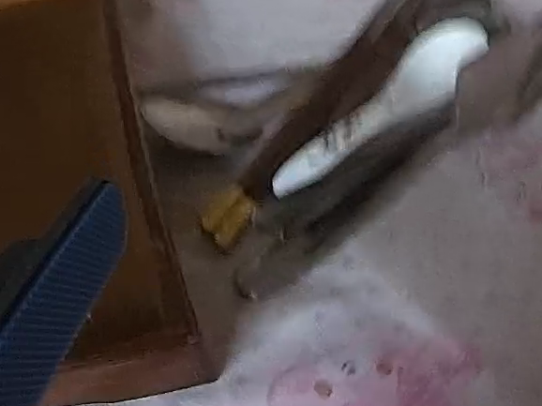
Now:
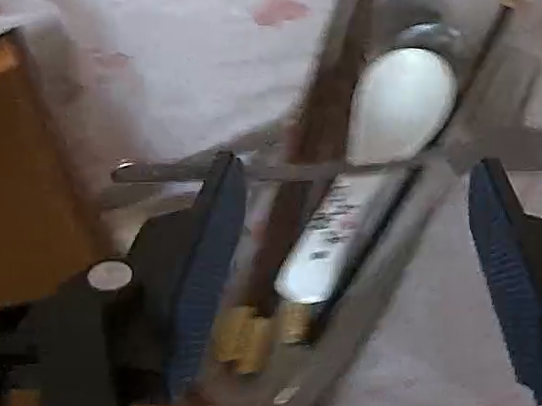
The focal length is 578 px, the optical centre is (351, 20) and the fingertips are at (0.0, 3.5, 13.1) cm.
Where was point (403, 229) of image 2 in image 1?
[412, 164]
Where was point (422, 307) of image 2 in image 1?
[410, 229]
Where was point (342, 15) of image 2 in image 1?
out of view
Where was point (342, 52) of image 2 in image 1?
[392, 20]
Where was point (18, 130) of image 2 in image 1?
[90, 30]
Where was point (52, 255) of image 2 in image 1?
[93, 124]
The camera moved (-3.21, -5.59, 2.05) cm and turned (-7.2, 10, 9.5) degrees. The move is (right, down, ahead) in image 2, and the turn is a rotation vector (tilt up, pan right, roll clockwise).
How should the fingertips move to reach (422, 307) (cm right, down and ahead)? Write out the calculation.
Same point in image 1: (410, 229)
Lens distortion: too large to triangulate
Depth by eye ≈ 19.3 cm
Right of the camera ≈ 2.6 cm
Down from the camera ≈ 10.6 cm
From the fingertips = (right, down, depth) − fingertips = (2.6, 10.6, 19.3) − (0.0, 3.5, 13.1) = (2.6, 7.1, 6.2) cm
If I closed now, would that point be between the fingertips? no
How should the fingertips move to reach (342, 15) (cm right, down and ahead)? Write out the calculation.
Same point in image 1: out of view, so can't triangulate
Depth by eye ≈ 32.0 cm
Right of the camera = (x − centre x) × depth / focal length = (342 − 351) × 32.0 / 578 = -0.5 cm
Down from the camera = (y − centre y) × depth / focal length = (15 − 20) × 32.0 / 578 = -0.3 cm
From the fingertips = (right, down, depth) − fingertips = (-0.5, -0.3, 32.0) − (0.0, 3.5, 13.1) = (-0.5, -3.8, 18.9) cm
If I closed now, would that point be between the fingertips? no
